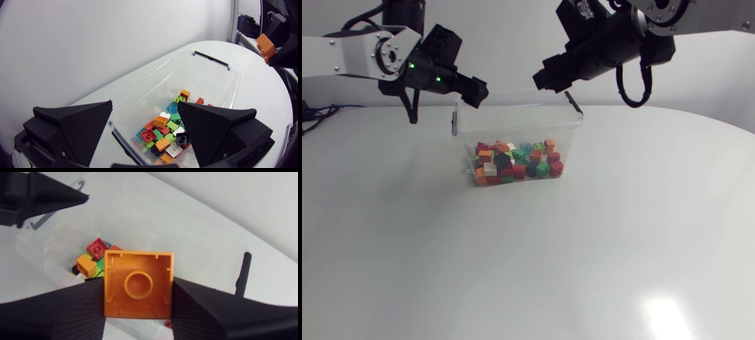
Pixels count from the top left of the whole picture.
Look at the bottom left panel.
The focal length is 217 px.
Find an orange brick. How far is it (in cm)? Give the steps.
Location: (137, 284)
Endpoints: (136, 318), (139, 251)
Apparent size = sqrt((139 - 136)^2 + (318 - 251)^2) = 67 px
Actual size: about 3.4 cm
Depth = focal length * actual size / apparent size = 217 * 3.4 / 67 = 11.0 cm
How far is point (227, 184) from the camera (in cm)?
54.0
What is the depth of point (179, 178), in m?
0.634
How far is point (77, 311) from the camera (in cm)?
6.2
